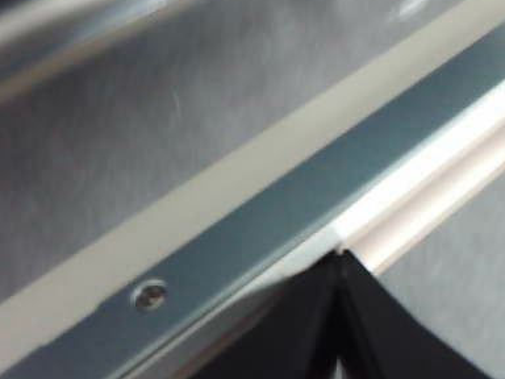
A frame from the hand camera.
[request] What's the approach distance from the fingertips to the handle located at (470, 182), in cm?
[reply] Approximately 5 centimeters
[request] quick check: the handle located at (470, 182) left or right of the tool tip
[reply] Right
